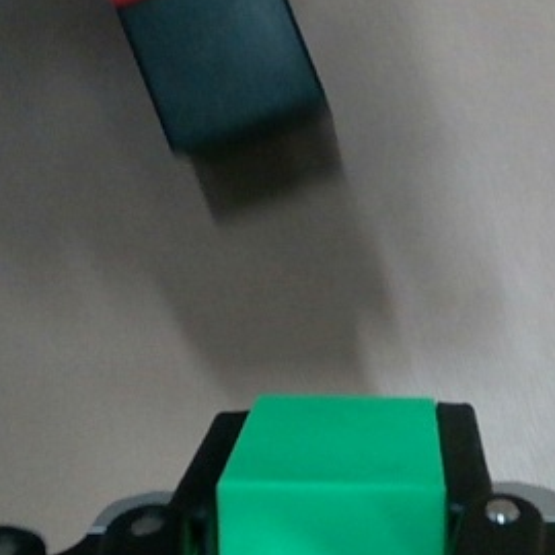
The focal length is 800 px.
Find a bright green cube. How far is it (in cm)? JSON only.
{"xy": [334, 479], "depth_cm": 12.0}
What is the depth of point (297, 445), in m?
0.133
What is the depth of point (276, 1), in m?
0.169
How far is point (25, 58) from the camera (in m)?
0.201
